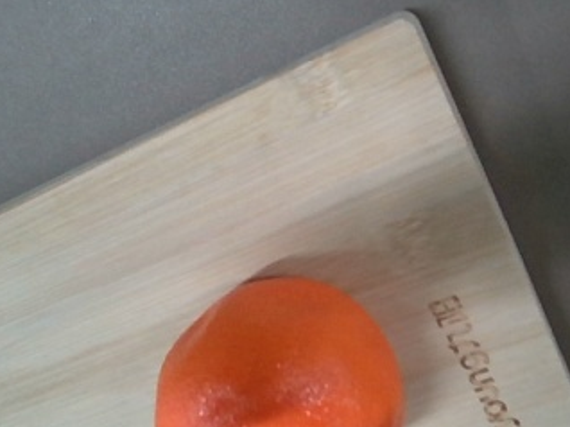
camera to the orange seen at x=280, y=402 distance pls 17.8 centimeters, roughly.
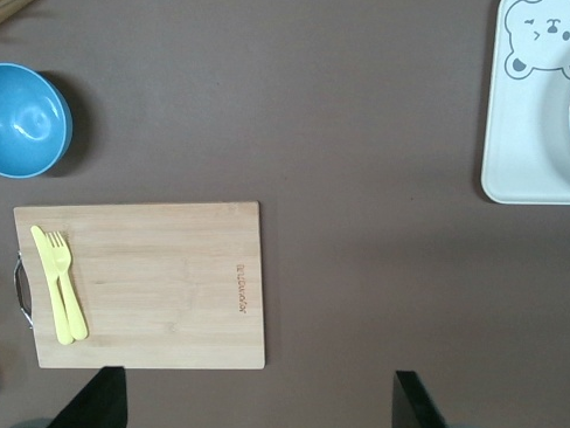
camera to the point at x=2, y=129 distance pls 57.8 centimeters, roughly.
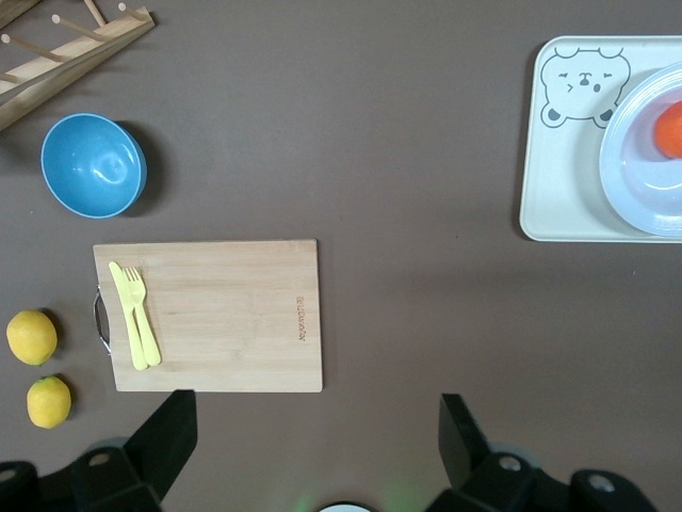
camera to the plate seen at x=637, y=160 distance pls 55.9 centimeters, roughly.
